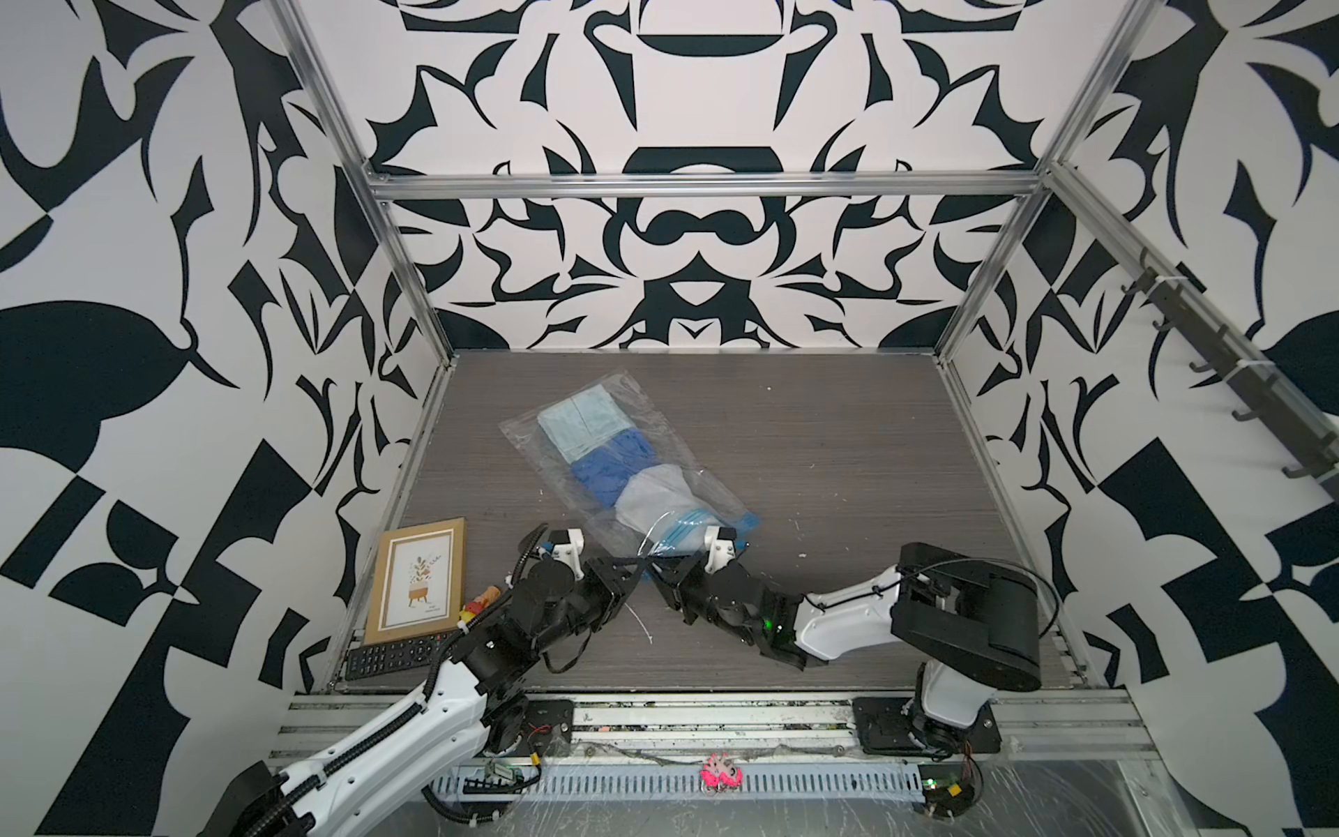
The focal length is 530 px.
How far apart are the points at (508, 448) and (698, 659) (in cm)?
51.8
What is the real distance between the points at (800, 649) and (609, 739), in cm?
32.5
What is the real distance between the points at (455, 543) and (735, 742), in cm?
55.0
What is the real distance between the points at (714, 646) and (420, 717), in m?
0.442
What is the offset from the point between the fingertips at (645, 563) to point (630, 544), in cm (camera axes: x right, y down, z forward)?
-2.3, -2.8, 0.7
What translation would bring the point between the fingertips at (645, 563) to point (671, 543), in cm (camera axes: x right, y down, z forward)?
4.0, -3.0, 0.9
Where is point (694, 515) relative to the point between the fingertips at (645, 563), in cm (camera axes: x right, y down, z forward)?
7.7, -7.5, -0.1
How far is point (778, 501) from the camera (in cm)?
99.5
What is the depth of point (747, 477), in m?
1.016
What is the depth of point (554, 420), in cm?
106.6
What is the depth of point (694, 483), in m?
0.994
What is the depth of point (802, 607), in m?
0.655
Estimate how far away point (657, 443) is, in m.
1.045
